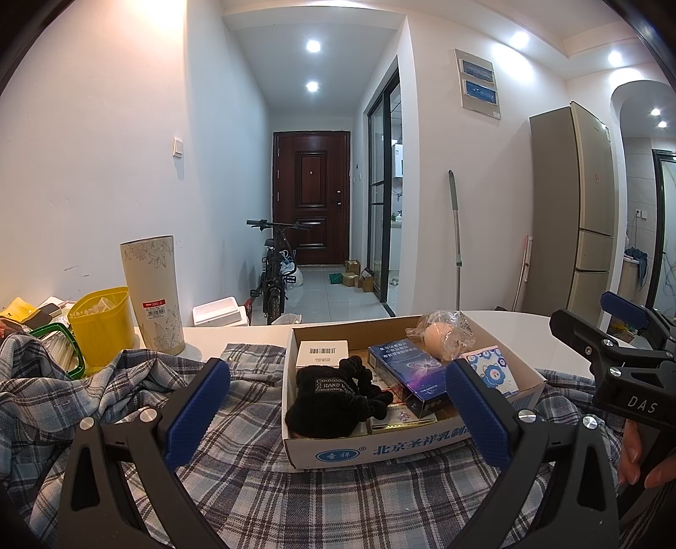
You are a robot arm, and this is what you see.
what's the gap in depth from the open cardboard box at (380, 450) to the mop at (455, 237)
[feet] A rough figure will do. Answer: 4 ft.
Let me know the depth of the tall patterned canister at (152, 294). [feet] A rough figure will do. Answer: Somewhere near 1 ft.
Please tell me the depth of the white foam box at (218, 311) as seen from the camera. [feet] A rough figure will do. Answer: The camera is 4 ft from the white foam box at (218, 311).
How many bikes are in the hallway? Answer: Just one bike
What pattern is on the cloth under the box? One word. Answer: Plaid
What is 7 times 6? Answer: It's 42
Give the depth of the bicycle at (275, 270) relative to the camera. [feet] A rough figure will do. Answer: Looks like 8 ft.
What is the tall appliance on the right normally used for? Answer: It is a refrigerator, used to keep food and drinks cold.
